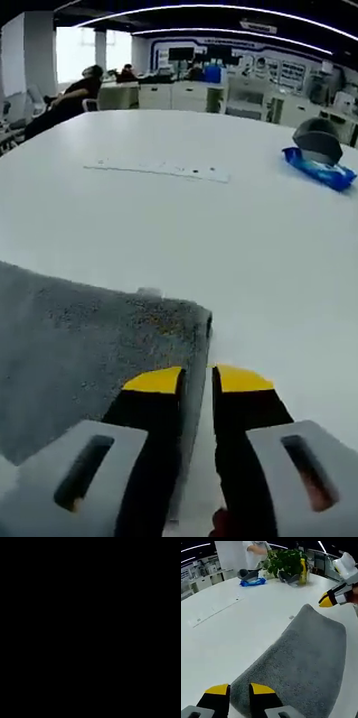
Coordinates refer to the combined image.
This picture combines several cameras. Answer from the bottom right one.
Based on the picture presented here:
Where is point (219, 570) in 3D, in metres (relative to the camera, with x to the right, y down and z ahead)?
(-1.544, -2.114, 2.625)

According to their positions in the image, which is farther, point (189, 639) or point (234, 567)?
point (234, 567)

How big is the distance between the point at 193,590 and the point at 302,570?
255.9cm

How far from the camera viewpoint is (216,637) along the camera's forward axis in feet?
0.797

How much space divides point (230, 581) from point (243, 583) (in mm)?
319

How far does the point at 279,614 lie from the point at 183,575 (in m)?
6.798

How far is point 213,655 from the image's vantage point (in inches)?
7.71

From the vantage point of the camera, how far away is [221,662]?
0.184 meters

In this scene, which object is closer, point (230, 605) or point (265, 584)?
point (230, 605)

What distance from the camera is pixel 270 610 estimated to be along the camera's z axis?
1.144 ft

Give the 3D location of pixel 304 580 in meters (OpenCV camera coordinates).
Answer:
(0.293, -0.378, 0.663)

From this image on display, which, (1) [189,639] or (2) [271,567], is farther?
(2) [271,567]

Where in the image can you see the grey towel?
(302, 666)

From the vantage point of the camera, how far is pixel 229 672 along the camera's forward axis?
167mm

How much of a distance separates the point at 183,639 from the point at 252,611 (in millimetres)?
262

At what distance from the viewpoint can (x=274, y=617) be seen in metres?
0.316

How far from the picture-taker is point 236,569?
2.586 meters

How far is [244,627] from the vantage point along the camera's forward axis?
273mm

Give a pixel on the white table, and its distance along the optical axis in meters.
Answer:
(191,652), 0.196 meters
